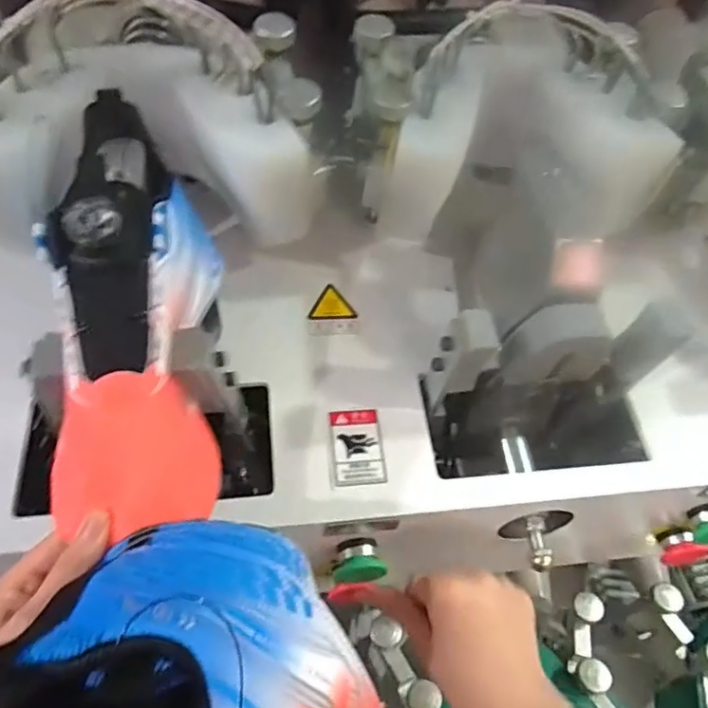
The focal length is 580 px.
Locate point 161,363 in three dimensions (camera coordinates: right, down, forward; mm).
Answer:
(-106, 6, 319)

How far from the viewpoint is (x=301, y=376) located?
0.43 meters

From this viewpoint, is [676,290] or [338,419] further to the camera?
[676,290]

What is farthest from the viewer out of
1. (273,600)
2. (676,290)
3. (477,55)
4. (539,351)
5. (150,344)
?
(676,290)

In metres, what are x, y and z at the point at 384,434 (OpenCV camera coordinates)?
(0.022, 0.057, 0.412)

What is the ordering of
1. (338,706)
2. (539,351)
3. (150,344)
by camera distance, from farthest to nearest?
1. (539,351)
2. (150,344)
3. (338,706)

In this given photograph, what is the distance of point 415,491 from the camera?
393 mm

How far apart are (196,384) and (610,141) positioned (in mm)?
331

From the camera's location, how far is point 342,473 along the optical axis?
395 millimetres

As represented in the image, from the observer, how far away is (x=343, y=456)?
0.40 meters

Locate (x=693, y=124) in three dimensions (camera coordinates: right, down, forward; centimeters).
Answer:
(28.4, -19.2, 48.2)

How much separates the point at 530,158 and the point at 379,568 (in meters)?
0.30

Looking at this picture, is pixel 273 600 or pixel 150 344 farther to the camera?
pixel 150 344

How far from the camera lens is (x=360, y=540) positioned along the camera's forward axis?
41.1 centimetres

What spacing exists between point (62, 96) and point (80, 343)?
8.28 inches

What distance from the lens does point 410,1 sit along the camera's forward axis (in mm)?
577

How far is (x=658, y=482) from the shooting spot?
41.4 cm

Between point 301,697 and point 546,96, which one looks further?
point 546,96

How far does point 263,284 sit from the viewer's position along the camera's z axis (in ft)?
1.54

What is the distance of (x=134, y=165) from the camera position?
359mm

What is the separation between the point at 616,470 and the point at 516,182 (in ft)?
0.73

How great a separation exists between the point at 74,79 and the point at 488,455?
0.44 metres

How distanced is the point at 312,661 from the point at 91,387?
6.85 inches
